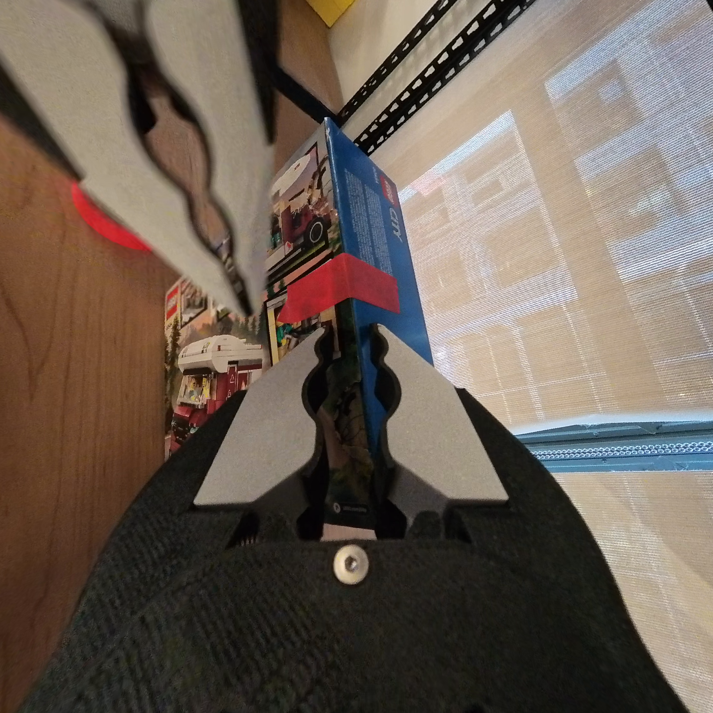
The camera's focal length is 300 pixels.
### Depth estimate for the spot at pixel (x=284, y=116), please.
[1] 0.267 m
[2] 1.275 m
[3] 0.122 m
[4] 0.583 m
4

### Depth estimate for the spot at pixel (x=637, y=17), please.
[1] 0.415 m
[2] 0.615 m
1

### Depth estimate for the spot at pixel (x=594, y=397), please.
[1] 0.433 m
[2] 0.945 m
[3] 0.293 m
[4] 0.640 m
1

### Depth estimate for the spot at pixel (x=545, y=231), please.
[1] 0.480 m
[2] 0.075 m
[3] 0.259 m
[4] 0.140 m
1

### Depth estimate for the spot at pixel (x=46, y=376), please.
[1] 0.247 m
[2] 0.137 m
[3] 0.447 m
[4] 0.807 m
1

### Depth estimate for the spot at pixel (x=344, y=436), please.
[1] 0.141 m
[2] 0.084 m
1

